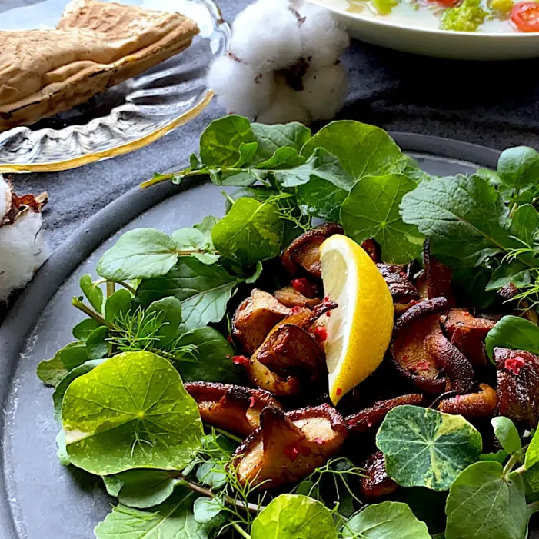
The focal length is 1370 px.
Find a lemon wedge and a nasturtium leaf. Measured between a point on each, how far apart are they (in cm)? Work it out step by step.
Lemon wedge: pixel (354, 314), depth ≈ 48.4 cm
Nasturtium leaf: pixel (130, 416), depth ≈ 47.1 cm
Gap in the image plane ≈ 8.5 cm
Depth gap = 48.4 − 47.1 = 1.3 cm
Straight-line distance = √(gap in the image plane² + depth gap²) = √(8.5² + 1.3²) = 8.6 cm
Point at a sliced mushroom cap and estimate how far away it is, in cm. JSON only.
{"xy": [289, 445], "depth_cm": 46.5}
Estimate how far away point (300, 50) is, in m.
0.654
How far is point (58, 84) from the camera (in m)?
0.655
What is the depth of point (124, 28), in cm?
69.8
